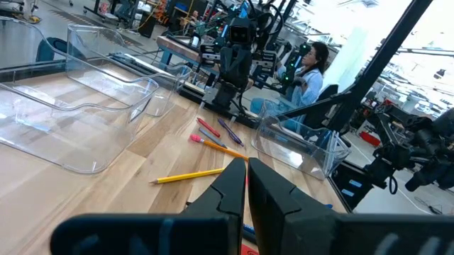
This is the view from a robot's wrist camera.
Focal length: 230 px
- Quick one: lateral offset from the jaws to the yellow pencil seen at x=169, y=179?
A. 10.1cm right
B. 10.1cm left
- B
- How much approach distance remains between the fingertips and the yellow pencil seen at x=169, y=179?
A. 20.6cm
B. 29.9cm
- A
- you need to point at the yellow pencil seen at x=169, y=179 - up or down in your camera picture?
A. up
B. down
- B
